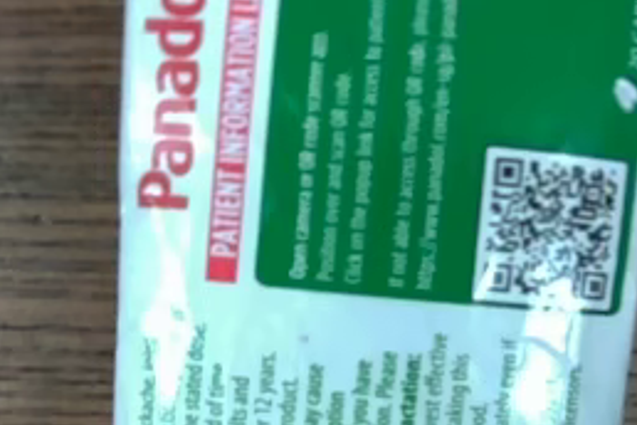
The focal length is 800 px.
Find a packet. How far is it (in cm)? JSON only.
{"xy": [403, 60], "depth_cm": 7.2}
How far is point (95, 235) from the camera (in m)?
0.10
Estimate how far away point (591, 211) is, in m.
0.07
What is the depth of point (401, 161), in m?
0.07
